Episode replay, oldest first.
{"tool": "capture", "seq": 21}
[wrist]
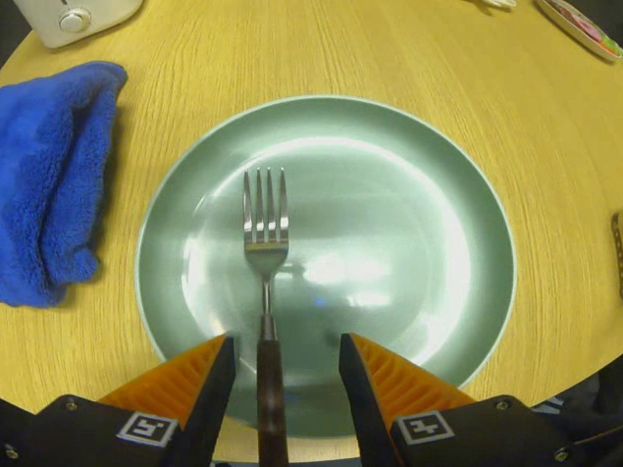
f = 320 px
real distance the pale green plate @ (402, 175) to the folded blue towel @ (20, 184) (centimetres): 20.1
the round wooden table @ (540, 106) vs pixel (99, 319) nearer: pixel (99, 319)
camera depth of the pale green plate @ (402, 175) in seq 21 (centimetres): 17.5
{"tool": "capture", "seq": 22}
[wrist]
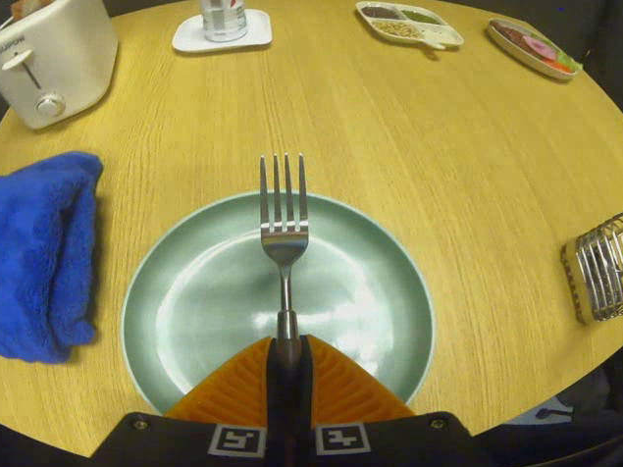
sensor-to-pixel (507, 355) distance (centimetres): 19.3
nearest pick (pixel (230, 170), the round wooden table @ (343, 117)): pixel (230, 170)
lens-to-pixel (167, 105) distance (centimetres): 27.9
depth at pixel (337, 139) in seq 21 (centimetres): 17.6
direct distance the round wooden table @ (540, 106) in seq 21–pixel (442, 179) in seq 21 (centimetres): 18.2
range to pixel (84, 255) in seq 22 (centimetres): 17.0
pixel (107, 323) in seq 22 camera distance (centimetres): 18.8
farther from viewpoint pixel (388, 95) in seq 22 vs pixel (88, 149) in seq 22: pixel (388, 95) in seq 22
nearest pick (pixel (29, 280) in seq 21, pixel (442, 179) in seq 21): pixel (29, 280) in seq 21
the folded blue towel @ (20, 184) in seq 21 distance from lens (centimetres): 10.1
